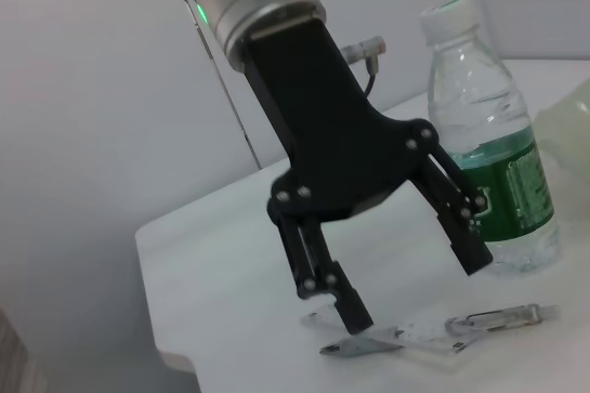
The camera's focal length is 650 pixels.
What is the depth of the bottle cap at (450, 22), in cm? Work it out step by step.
Actual size ≈ 2.0 cm
Endpoints: (443, 4), (456, 37)
Size in the image = √((456 − 443)² + (37 − 4)²) = 35 px
Depth = focal length × actual size ÷ size in the image = 650 × 2.0 ÷ 35 = 37.1 cm
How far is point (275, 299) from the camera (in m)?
0.54
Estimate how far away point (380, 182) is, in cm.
32.1
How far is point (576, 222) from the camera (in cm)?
47.4
